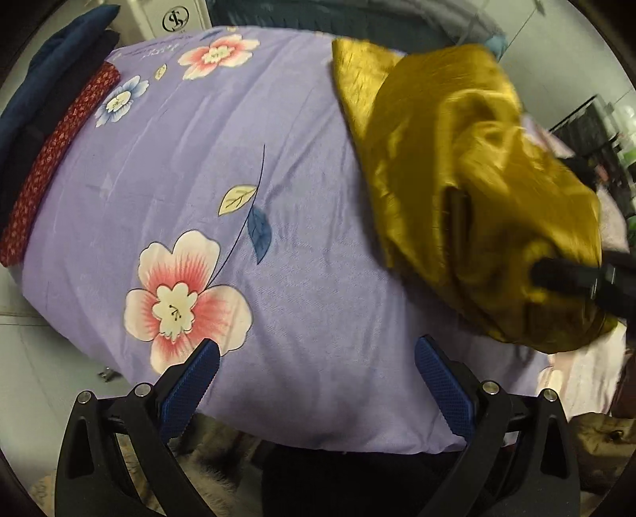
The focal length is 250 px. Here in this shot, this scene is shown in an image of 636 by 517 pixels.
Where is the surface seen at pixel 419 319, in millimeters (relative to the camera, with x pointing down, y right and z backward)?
(55, 107, -236)

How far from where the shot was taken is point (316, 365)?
0.718ft

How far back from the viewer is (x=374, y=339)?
0.23 m

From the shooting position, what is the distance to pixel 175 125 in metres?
0.25

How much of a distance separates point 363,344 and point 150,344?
22.7 cm

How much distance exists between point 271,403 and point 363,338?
0.11 m

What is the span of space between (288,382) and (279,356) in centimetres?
2.7

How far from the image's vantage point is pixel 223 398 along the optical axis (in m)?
0.21

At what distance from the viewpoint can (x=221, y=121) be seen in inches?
9.94

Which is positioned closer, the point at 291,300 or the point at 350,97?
the point at 291,300

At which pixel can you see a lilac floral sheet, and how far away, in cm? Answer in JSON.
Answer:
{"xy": [246, 167], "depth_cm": 24.5}

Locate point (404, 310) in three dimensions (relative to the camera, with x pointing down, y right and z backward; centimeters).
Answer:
(4.4, 8.9, -23.6)

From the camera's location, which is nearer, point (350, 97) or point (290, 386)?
point (290, 386)

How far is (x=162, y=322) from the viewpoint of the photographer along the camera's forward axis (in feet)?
0.71

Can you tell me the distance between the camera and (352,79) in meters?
0.28

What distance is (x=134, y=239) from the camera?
0.719 ft

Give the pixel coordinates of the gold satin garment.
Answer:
[469, 167]
